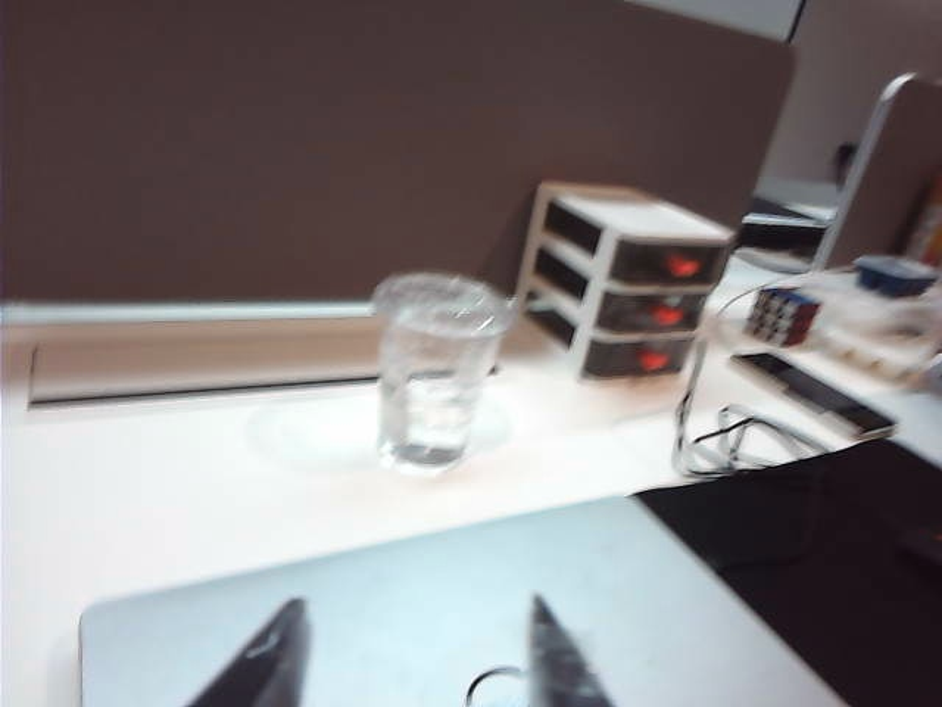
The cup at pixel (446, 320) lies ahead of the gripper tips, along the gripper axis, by 31.1 centimetres.
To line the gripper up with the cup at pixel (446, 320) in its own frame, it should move 1.7 centimetres to the left and 10.4 centimetres down.
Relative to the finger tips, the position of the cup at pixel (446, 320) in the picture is higher.
